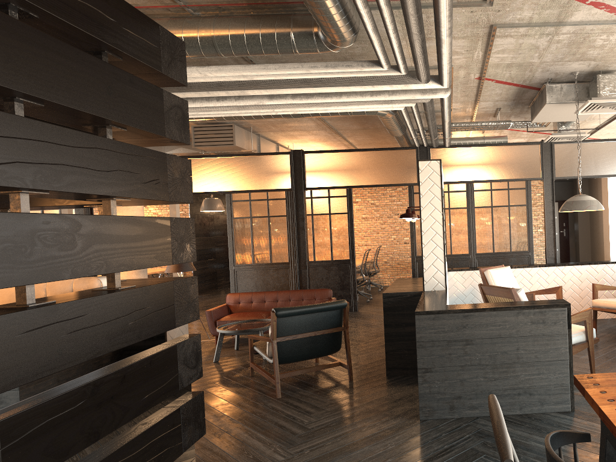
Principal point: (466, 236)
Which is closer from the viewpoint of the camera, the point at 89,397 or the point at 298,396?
the point at 89,397

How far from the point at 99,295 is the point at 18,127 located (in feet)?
2.72

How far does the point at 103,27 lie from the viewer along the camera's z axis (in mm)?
2506

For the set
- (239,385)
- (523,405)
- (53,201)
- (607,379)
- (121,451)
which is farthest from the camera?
(239,385)

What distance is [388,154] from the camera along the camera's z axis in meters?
7.90

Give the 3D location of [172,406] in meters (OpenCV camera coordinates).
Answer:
(-1.80, 1.04, 3.07)

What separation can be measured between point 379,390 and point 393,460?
4.61 ft

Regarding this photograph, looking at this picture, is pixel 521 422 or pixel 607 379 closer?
pixel 607 379

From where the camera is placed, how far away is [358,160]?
7.88 metres

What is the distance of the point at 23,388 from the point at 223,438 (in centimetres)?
180

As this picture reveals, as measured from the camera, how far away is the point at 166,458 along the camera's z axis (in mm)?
2887

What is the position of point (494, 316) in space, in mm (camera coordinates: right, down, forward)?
(209, 609, 3776)

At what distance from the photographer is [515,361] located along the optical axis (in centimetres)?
379

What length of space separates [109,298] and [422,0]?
274cm

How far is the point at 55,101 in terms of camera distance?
2174 millimetres

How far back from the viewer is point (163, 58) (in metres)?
3.03

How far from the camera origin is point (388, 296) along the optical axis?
4.92 meters

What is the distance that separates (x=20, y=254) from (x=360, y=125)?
243 inches

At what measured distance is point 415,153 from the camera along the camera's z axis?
7.91 meters

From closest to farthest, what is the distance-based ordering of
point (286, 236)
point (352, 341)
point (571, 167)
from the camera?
point (352, 341)
point (571, 167)
point (286, 236)

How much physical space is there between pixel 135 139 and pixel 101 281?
875 mm

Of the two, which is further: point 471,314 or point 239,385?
point 239,385

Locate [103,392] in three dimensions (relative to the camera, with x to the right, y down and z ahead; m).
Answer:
(-1.74, 0.75, 2.39)
